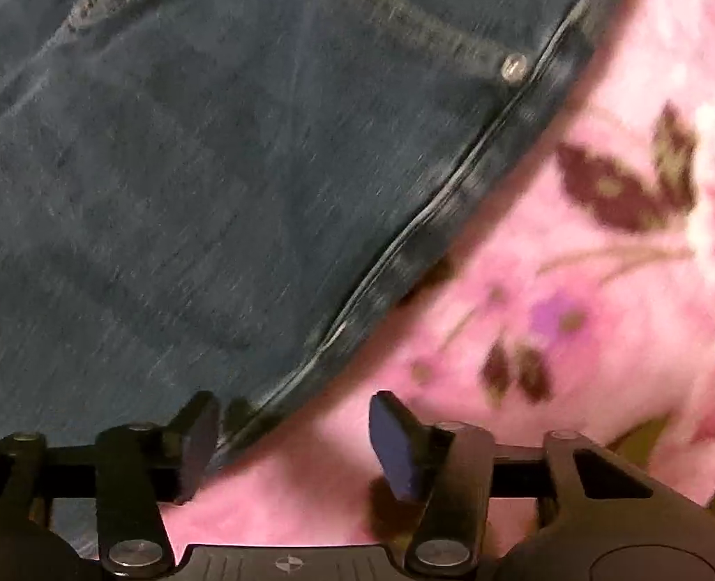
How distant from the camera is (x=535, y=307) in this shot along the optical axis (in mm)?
189

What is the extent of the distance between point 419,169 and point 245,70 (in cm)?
8.5

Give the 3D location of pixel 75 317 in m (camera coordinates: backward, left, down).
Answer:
(-0.194, 0.117, 0.012)

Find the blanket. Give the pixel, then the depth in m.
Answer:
(638, 3), 0.185 m

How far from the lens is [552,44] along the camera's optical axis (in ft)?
0.58

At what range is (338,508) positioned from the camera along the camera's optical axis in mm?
195

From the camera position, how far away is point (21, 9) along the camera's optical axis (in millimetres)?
223

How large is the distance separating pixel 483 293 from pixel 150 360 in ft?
0.44

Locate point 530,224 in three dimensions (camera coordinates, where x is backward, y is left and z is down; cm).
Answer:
(-19.2, -6.8, -2.5)

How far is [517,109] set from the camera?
17.8 cm

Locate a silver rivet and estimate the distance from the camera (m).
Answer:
[512,65], 0.179 m

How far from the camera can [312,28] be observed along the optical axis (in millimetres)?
196

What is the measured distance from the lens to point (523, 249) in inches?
7.54

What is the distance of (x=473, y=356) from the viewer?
0.626 ft

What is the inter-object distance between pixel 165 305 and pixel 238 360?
0.04 m

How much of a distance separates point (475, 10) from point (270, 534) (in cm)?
23.1
